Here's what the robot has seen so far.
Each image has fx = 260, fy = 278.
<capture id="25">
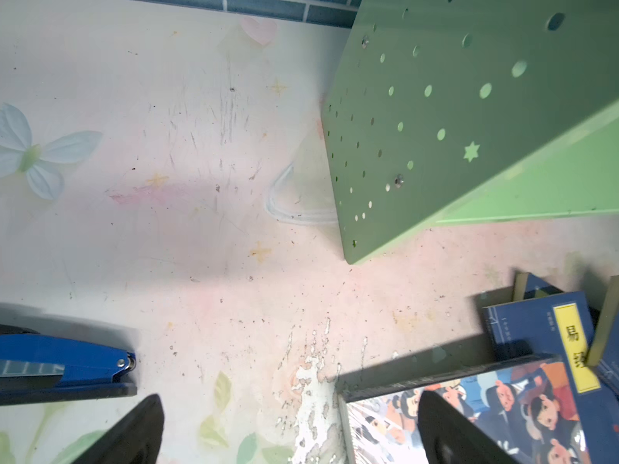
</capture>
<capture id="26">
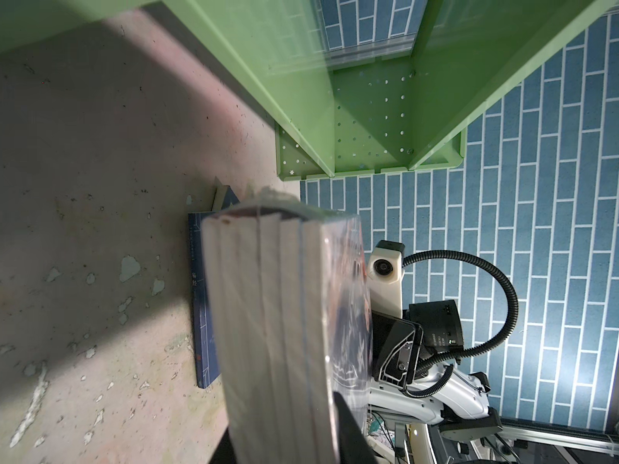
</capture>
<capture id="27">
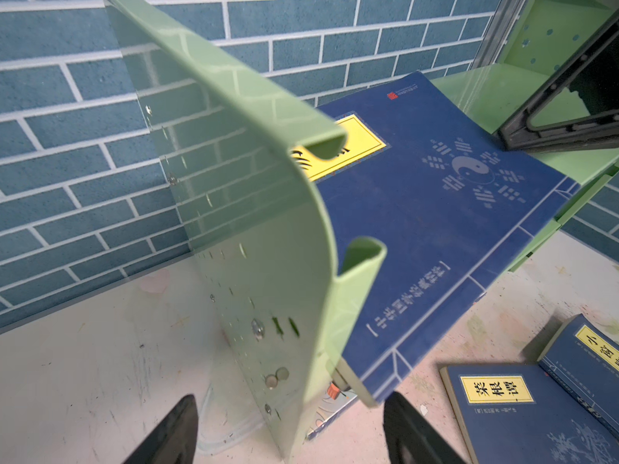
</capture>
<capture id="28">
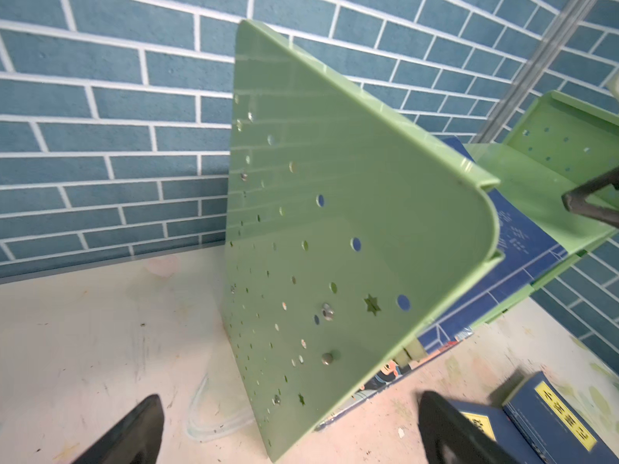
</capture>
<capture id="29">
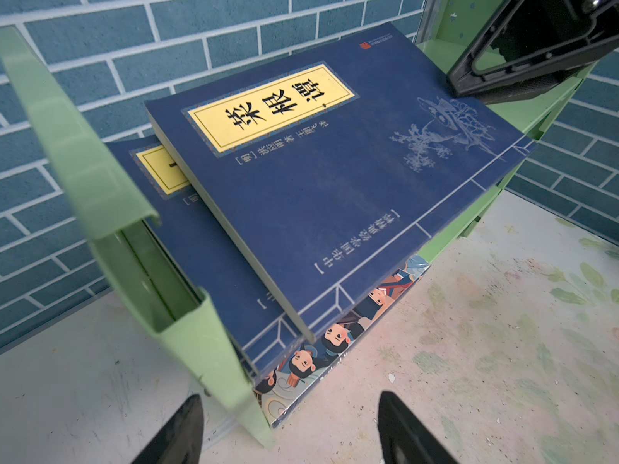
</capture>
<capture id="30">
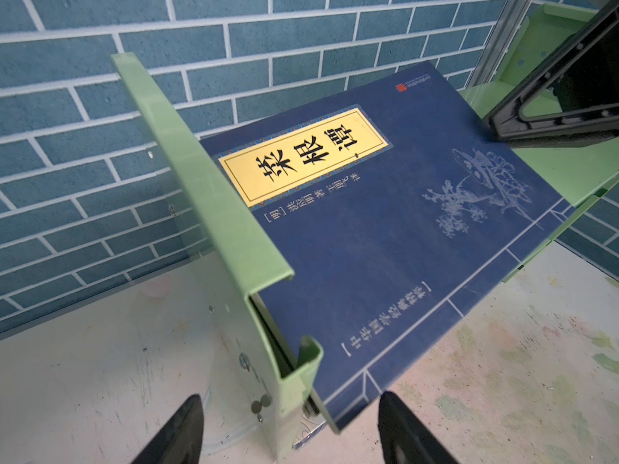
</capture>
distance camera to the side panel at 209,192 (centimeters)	7.4
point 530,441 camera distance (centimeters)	35.4
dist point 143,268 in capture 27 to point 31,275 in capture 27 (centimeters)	15.1
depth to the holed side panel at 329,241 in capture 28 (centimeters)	13.2
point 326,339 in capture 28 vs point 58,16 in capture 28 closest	point 326,339 in capture 28
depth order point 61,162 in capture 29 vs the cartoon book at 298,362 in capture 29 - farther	cartoon book at 298,362 in capture 29
